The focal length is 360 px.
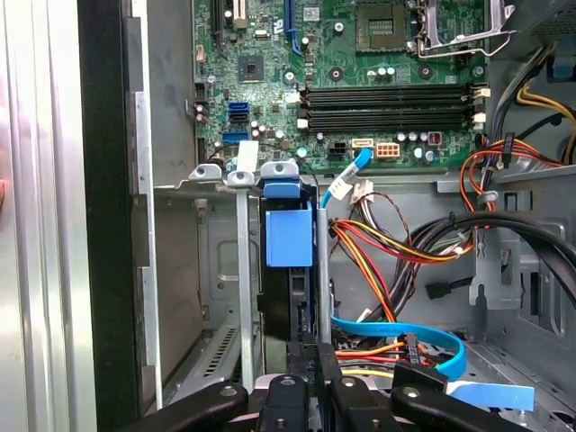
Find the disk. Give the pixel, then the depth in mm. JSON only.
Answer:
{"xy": [290, 271], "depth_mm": 169}

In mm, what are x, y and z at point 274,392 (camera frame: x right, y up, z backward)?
(-4, -50, -103)

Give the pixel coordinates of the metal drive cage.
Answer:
(238, 271)

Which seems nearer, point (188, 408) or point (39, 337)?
point (188, 408)

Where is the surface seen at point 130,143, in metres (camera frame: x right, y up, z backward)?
(-0.068, 0.033, -0.152)

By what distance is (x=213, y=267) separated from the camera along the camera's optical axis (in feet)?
1.06

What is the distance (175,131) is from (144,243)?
132 mm

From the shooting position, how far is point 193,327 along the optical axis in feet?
0.94

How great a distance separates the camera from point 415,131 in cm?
29.7

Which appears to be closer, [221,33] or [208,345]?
[208,345]

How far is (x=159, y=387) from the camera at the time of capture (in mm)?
159

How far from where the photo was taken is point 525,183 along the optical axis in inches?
9.80

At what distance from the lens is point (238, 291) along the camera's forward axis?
1.058 ft

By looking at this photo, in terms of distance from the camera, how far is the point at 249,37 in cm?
30.0

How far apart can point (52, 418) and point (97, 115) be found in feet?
1.09

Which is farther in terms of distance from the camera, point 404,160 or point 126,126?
point 404,160

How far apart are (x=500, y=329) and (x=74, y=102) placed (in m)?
0.42

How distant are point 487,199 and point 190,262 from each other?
0.24 meters

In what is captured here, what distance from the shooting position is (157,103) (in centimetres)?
23.2
